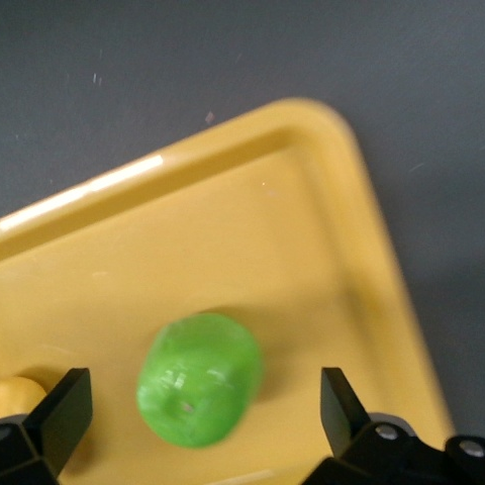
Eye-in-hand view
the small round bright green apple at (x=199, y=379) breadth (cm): 6.7
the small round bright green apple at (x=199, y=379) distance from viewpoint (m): 0.213
